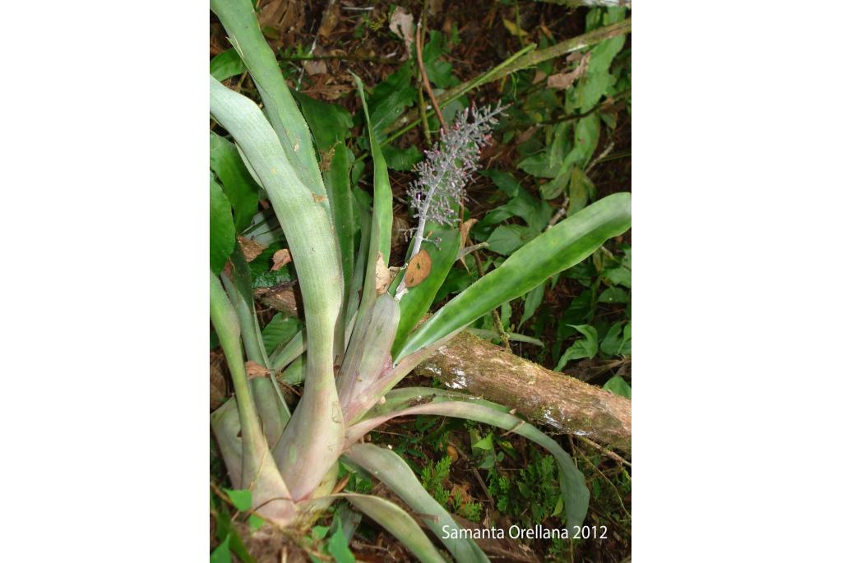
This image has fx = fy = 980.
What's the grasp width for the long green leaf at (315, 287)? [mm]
Somewhere near 51 millimetres.
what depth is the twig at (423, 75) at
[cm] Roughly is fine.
Looks like 148 centimetres.
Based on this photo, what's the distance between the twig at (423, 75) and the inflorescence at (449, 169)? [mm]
Looks like 180 millimetres.
